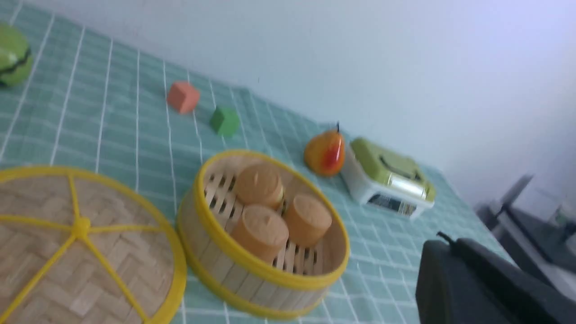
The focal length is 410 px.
<question>Depth reading at pixel column 368, row 159? [cm]</question>
<answer>79.5 centimetres.</answer>
<question>the depth at pixel column 522, row 58? [cm]</question>
<answer>103.6 centimetres.</answer>
<question>dist pixel column 475, row 71 to the basket at pixel column 252, row 279? [cm]</question>
<answer>86.4 centimetres.</answer>
<question>Distance from camera: which is greater, pixel column 424, row 177 or the basket at pixel column 252, row 279?</question>
<answer>Pixel column 424, row 177.</answer>
<question>Identify whichever of pixel column 516, row 80 and pixel column 550, row 290 lies farther from the camera.</question>
<answer>Pixel column 516, row 80.</answer>
<question>Give me the range from the camera to pixel column 237, row 179. [cm]</question>
<answer>55.6 centimetres.</answer>
